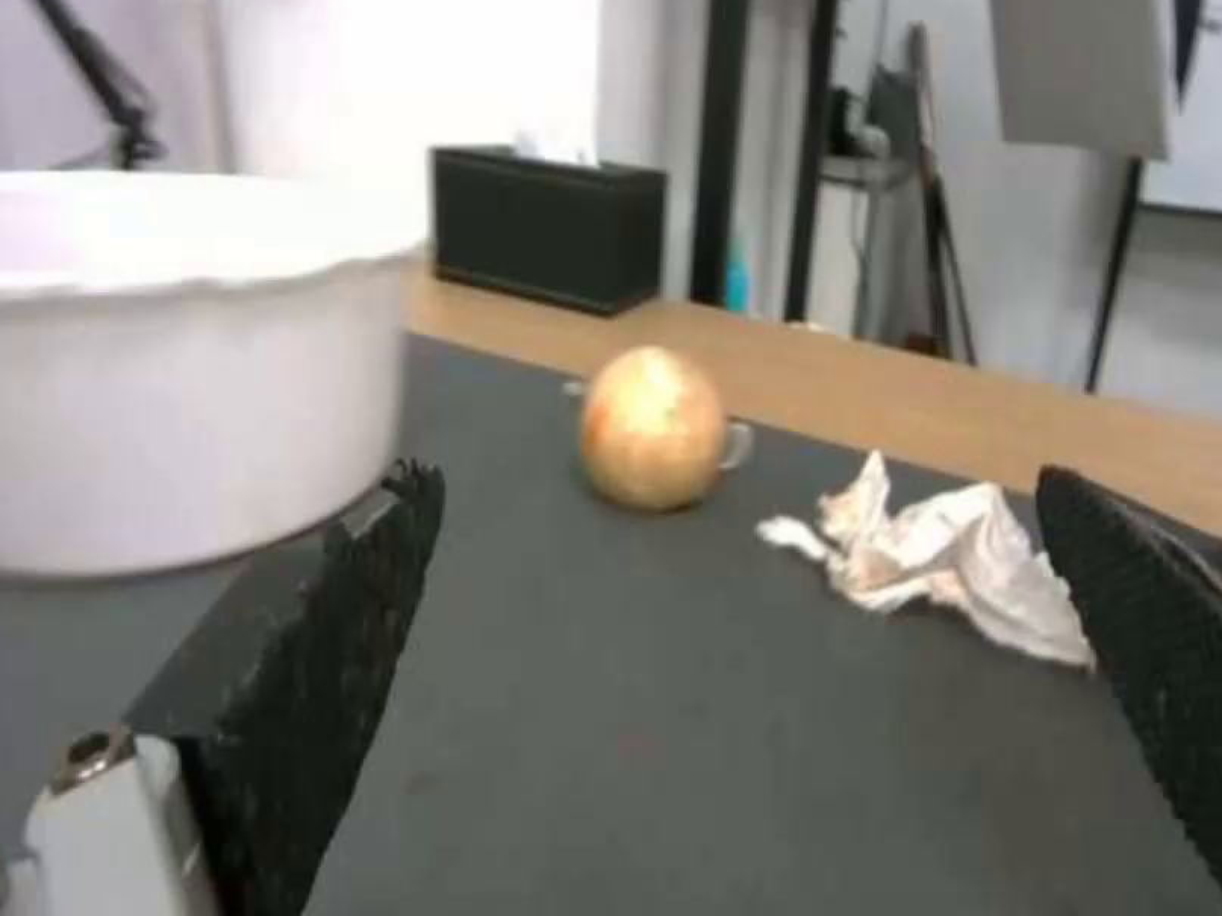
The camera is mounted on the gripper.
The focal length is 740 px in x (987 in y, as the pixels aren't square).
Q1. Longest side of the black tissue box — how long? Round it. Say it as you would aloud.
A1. twenty-three centimetres

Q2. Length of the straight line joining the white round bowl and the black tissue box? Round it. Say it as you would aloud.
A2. forty-six centimetres

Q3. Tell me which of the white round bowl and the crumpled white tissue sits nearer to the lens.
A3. the white round bowl

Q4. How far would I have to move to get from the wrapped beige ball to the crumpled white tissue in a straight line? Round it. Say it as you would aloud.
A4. fourteen centimetres

